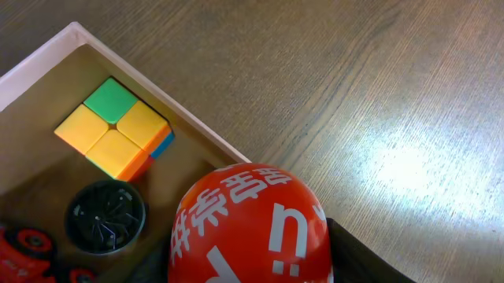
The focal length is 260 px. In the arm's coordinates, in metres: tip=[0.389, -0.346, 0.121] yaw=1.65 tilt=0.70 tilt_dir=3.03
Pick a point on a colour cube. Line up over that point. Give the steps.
Colour cube: at (116, 130)
Going straight down, the gripper lands at: (250, 232)
Error right in the image ≈ -0.078 m
Error up in the image ≈ 0.055 m
Image right, in the arm's axes = (cos(yaw), sin(yaw)) = (cos(1.65), sin(1.65)) = (-0.079, 0.997)
Image up, in the arm's axes = (-sin(yaw), cos(yaw)) = (-0.997, -0.079)
Move = error right · image right + error up · image up = -0.078 · (-0.079, 0.997) + 0.055 · (-0.997, -0.079) = (-0.049, -0.082) m
Goal = tip + move = (0.389, -0.346) + (-0.049, -0.082) = (0.340, -0.428) m
Length of the move = √((-0.049)² + (-0.082)²) = 0.096 m
Lined up to begin with (within 0.02 m)? 0.096 ≥ 0.02, so no
